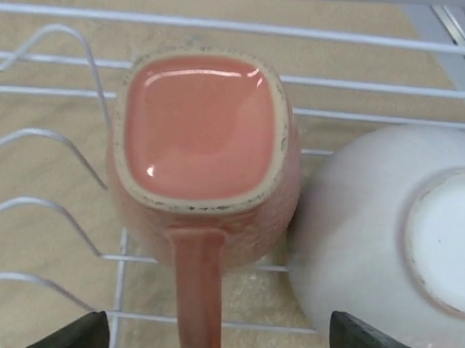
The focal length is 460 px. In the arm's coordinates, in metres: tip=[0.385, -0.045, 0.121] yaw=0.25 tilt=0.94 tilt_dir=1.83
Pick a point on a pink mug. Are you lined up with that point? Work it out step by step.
Pink mug: at (203, 146)
Where the gripper would land if lowered straight down: (222, 312)
Gap right in the picture ≈ -0.003 m
Gap up in the picture ≈ 0.046 m
Picture right, in the arm's axes = (cos(yaw), sin(yaw)) = (cos(0.25), sin(0.25)) = (0.969, 0.247)
Picture up, in the arm's axes = (-sin(yaw), cos(yaw)) = (-0.247, 0.969)
Move = gap right × picture right + gap up × picture up = -0.003 × (0.969, 0.247) + 0.046 × (-0.247, 0.969) = (-0.014, 0.044) m
Goal = tip + move = (0.385, -0.045) + (-0.014, 0.044) = (0.371, -0.001) m
Distance to move = √((-0.014)² + 0.044²) = 0.046 m
Lined up (within 0.02 m)? 0.046 ≥ 0.02, so no
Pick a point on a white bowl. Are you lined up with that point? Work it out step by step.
White bowl: at (422, 241)
Where the gripper would land if lowered straight down: (222, 312)
Gap right in the picture ≈ 0.074 m
Gap up in the picture ≈ 0.026 m
Picture right, in the arm's axes = (cos(yaw), sin(yaw)) = (cos(0.25), sin(0.25)) = (0.969, 0.247)
Picture up, in the arm's axes = (-sin(yaw), cos(yaw)) = (-0.247, 0.969)
Move = gap right × picture right + gap up × picture up = 0.074 × (0.969, 0.247) + 0.026 × (-0.247, 0.969) = (0.065, 0.043) m
Goal = tip + move = (0.385, -0.045) + (0.065, 0.043) = (0.450, -0.002) m
Distance to move = √(0.065² + 0.043²) = 0.078 m
Lined up (within 0.02 m)? 0.078 ≥ 0.02, so no
